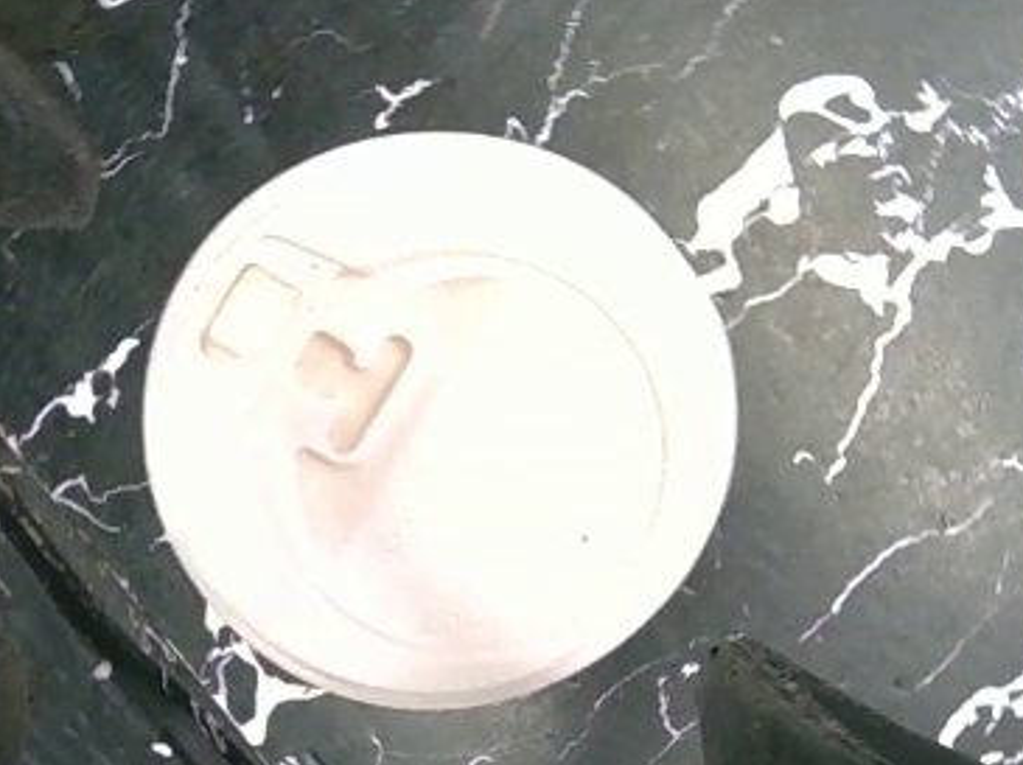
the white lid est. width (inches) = 3
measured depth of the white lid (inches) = 7
